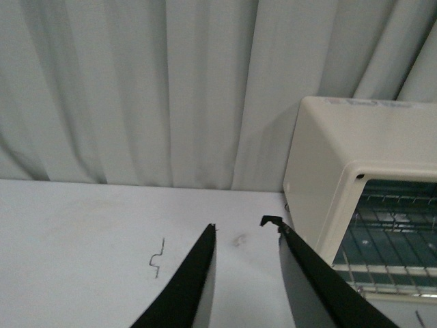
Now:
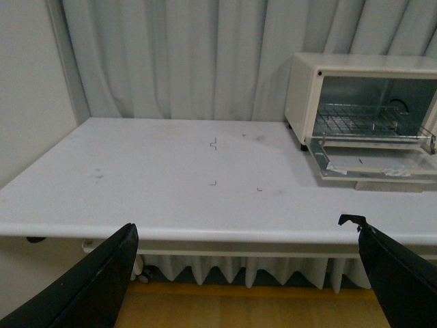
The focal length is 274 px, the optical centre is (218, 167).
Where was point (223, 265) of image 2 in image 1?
hidden
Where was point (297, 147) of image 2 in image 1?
hidden
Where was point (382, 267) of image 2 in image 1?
on the gripper
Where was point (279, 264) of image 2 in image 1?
hidden
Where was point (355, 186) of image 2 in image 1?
hidden
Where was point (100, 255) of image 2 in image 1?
on the gripper
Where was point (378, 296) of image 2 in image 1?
on the gripper
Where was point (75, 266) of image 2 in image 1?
on the gripper
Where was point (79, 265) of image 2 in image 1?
on the gripper
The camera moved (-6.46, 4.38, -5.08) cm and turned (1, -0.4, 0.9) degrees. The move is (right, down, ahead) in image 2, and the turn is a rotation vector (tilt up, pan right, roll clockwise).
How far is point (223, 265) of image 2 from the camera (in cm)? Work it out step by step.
Same point in image 1: hidden, so can't triangulate
Estimated depth: about 92.4 cm
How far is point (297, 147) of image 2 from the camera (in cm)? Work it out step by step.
Same point in image 1: hidden, so can't triangulate
Estimated depth: about 70.7 cm
